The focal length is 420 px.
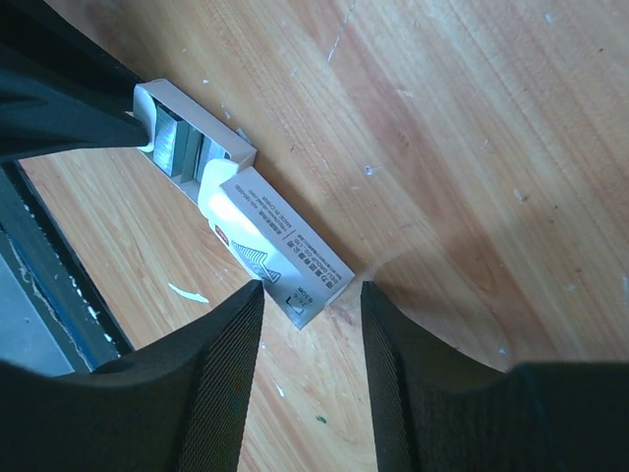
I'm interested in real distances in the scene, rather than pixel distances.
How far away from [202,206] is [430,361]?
11.0 centimetres

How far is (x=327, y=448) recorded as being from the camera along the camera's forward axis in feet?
0.673

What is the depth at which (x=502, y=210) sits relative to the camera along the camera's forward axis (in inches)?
4.39

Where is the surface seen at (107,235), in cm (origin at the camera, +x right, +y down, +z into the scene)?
(-12.8, 0.0, 26.5)

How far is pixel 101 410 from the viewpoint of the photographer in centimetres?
4.7

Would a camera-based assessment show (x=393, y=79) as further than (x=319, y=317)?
No

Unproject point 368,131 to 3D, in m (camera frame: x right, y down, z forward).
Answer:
(0.016, -0.032, 0.127)

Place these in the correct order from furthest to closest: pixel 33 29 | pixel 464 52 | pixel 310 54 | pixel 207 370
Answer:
pixel 33 29
pixel 310 54
pixel 464 52
pixel 207 370

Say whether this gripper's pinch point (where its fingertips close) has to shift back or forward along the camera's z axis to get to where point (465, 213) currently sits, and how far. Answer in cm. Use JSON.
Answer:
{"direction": "back", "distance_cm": 3.1}

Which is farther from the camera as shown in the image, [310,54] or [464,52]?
[310,54]

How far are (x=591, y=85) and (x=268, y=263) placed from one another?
103 mm

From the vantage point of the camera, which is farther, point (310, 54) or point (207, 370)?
point (310, 54)

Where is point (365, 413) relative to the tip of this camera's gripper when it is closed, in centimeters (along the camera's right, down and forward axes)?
(2.2, 5.6, 2.9)

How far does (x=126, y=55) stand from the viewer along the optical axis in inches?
7.33

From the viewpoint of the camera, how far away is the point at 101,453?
0.163ft

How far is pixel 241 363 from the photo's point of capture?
0.108 metres

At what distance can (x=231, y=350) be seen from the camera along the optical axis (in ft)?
0.319

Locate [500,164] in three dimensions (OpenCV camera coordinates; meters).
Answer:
(0.048, -0.018, 0.107)

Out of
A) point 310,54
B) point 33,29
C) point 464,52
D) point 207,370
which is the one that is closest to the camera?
point 207,370

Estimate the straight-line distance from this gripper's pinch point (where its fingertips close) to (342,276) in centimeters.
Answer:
1.3

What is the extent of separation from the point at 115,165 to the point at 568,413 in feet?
0.782

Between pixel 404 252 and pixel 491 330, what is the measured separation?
36 millimetres

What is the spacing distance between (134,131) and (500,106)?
0.440ft

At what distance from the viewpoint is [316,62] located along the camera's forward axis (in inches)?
5.09

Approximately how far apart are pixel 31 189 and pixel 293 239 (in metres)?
0.290

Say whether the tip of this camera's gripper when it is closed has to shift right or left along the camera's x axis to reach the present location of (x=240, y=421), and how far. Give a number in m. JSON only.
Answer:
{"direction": "left", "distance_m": 0.018}

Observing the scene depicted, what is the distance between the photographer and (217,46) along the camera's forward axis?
0.498 feet
